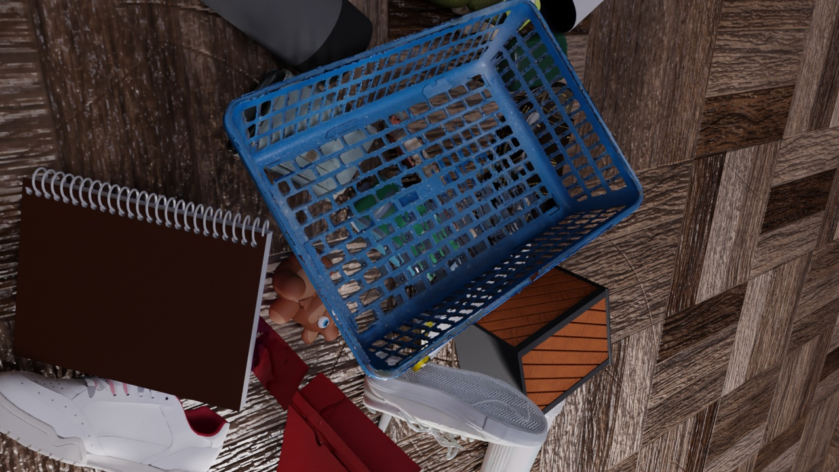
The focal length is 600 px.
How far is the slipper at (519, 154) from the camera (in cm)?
80.8
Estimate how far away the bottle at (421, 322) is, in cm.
78.5
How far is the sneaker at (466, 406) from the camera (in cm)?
77.4
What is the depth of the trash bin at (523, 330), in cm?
86.6
